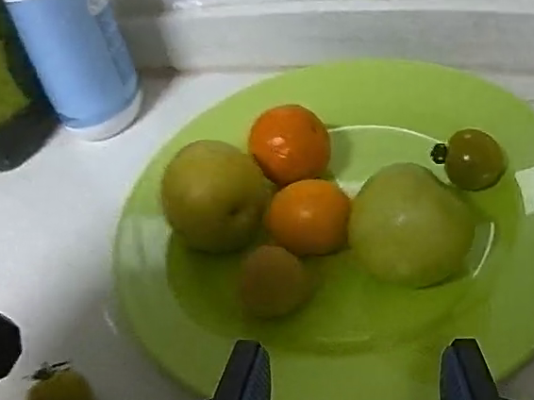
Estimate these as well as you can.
Input: A person stands in front of the camera, facing it. Which of their hands, right or left, is farther from the green apple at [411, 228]?
(1) left (2) right
Output: 2
Input: If I poke the green apple on its right side, will it slide toward the centre of the photo?
(1) yes (2) no
Output: 1
